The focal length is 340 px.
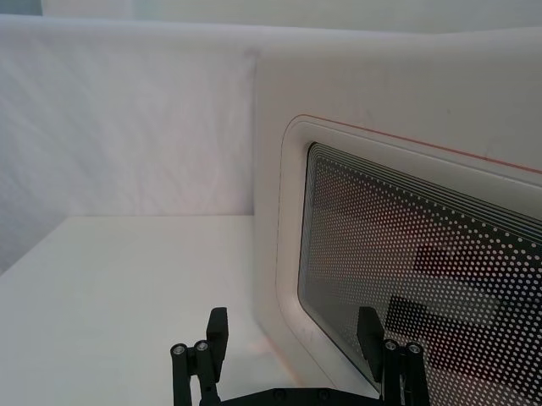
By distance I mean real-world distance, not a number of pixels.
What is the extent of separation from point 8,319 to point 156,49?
371 mm

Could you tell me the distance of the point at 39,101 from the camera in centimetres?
47.5

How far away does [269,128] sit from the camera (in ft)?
0.80

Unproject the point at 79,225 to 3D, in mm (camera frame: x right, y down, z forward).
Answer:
(-301, 35, 515)

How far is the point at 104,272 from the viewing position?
1.343ft

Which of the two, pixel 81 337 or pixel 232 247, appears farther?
pixel 232 247

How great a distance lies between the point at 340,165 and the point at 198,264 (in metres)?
0.29

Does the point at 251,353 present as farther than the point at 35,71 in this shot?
No

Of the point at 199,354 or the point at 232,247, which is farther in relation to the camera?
the point at 232,247

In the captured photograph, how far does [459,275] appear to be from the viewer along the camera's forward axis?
0.15 meters

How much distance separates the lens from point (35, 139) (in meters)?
0.49

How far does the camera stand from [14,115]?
0.48 meters

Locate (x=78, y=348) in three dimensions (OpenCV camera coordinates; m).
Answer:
(-0.182, 0.135, 0.310)

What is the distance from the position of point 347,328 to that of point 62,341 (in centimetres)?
27.0

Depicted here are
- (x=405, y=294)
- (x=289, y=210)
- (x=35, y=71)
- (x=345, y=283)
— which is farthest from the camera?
(x=35, y=71)

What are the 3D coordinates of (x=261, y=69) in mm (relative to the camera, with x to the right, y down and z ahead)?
(-10, -100, 251)

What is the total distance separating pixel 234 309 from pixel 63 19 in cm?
43.9

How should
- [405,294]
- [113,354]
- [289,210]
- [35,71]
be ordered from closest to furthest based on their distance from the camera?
[405,294], [289,210], [113,354], [35,71]

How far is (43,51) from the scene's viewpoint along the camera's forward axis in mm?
451

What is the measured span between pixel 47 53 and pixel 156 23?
152mm

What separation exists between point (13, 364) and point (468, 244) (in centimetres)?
36.3

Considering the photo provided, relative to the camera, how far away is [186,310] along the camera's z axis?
14.32 inches

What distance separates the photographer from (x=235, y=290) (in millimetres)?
399
